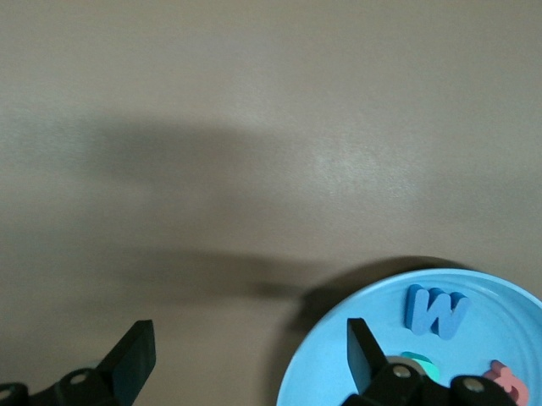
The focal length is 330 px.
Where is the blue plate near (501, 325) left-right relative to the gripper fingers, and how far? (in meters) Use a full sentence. To line the gripper up with the blue plate near (501, 325), it needs to move 0.163 meters right.
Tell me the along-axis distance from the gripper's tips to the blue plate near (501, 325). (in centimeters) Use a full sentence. Moving straight along its axis, the tool tip reaches the level of the blue plate near (501, 325) after 4.7 centimeters.
